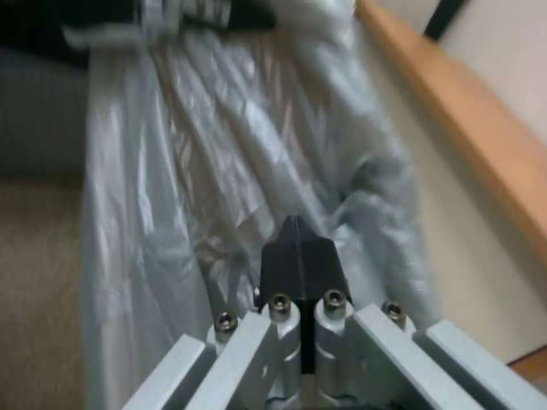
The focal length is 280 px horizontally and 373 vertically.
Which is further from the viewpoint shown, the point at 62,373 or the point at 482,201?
the point at 62,373

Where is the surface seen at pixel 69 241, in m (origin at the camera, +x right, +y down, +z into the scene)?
(-0.352, 0.046, 0.479)

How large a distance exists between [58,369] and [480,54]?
847 mm

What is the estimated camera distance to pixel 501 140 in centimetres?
31.8

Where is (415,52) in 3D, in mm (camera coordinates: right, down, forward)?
(185, -149, 354)

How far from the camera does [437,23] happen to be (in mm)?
610

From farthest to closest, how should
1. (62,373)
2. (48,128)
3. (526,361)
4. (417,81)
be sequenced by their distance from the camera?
1. (48,128)
2. (62,373)
3. (417,81)
4. (526,361)

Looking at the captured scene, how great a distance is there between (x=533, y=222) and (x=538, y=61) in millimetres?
422

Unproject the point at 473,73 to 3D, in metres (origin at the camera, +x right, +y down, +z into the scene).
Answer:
(0.399, -0.197, 0.542)

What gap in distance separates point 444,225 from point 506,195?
2.60 inches

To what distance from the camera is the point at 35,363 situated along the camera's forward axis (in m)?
0.385

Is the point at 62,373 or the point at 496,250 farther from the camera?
the point at 62,373

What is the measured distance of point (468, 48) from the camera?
0.578m

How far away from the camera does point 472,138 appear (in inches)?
10.10

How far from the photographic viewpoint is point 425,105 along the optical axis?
313 millimetres

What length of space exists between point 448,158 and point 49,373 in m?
0.547

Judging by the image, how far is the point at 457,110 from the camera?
288mm

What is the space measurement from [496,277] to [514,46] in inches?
17.67

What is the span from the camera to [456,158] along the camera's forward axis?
282 millimetres

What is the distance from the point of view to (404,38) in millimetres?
369

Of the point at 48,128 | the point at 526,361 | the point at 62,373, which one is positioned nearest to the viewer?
the point at 526,361

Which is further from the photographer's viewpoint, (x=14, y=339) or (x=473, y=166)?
(x=14, y=339)

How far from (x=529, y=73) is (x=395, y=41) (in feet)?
1.155
